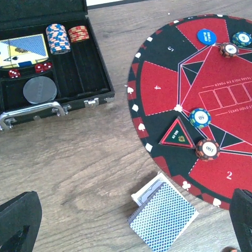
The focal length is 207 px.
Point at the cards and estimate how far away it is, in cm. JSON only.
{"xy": [163, 217], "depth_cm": 30.4}
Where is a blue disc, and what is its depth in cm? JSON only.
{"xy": [206, 36], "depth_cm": 50.1}
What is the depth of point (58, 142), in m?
0.371
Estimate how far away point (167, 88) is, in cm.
43.5
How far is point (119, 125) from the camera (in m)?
0.396
